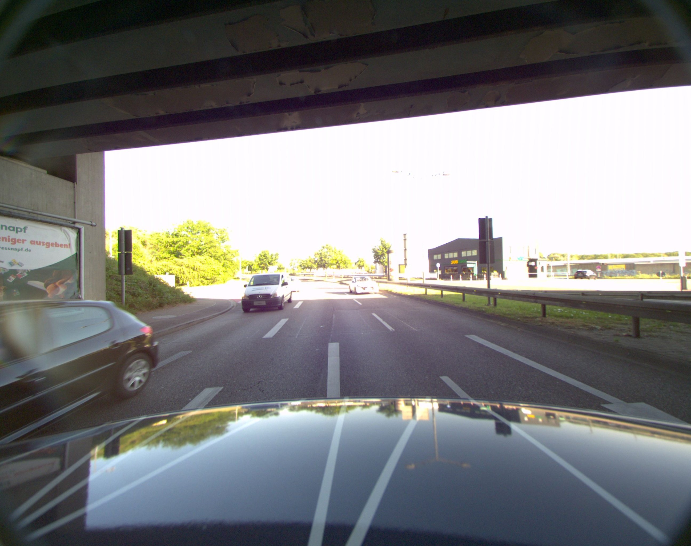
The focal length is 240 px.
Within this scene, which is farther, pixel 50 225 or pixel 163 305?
pixel 163 305

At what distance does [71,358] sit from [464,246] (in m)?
53.2

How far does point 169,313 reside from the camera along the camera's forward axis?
1085 centimetres

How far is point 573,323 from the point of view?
21.5ft

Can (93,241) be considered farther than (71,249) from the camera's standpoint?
Yes

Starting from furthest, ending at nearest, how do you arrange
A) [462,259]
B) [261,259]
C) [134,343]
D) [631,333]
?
[261,259]
[462,259]
[631,333]
[134,343]

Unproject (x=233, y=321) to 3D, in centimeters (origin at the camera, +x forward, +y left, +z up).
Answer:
(983, 461, -187)

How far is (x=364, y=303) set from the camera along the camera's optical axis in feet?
44.5

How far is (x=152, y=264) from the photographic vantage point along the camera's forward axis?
131 feet

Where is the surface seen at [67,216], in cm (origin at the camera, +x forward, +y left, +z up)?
(738, 849, 179)

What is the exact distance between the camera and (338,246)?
206 ft

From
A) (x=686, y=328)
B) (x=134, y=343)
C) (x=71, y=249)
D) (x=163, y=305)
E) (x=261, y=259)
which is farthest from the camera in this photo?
(x=261, y=259)

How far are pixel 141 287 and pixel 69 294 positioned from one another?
20.8 feet

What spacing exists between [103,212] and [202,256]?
152 ft

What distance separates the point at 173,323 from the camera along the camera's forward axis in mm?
8728

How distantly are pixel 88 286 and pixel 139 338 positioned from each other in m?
6.89

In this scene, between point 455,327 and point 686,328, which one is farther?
point 455,327

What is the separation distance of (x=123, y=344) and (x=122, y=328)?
0.80 ft

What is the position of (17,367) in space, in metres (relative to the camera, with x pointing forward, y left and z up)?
(2.39, 3.24, -0.90)

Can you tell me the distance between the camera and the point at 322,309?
39.0 ft

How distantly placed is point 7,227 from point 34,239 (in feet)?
1.86

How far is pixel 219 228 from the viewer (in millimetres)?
57473

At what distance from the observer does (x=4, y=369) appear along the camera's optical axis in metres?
2.35
